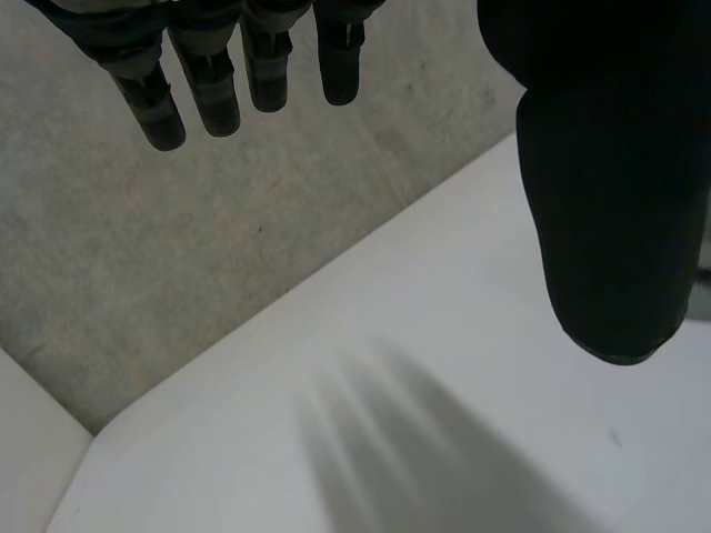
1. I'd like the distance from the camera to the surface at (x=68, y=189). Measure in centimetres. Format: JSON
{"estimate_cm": 55.6}
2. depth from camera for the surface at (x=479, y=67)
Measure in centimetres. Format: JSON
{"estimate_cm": 69.2}
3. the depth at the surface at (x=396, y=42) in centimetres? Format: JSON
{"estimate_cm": 64.6}
